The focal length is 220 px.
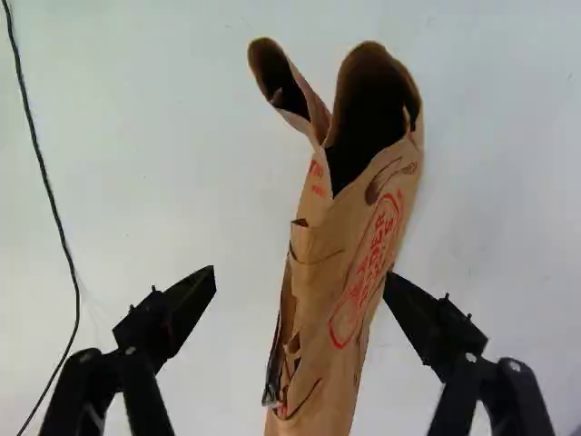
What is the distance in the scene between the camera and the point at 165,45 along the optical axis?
1.461 feet

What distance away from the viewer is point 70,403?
0.078m

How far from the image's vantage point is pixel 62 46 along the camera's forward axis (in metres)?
0.515

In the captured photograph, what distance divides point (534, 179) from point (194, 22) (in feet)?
2.223

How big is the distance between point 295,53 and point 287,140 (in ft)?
0.487

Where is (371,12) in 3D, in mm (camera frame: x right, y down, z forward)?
(118, -346, 343)

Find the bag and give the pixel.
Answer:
[349, 246]

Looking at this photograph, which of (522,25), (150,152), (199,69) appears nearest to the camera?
(522,25)

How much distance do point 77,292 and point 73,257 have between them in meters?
0.137

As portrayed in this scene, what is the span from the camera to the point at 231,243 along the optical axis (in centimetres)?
52.2

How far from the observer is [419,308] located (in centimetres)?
13.2

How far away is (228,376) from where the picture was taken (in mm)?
643

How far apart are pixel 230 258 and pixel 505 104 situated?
596mm

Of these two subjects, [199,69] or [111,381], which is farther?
[199,69]

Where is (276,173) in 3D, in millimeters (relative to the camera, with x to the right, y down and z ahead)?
(-46, -109, 452)

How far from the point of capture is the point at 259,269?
0.519m

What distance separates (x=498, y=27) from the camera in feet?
1.000

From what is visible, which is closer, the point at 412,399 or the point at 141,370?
the point at 141,370
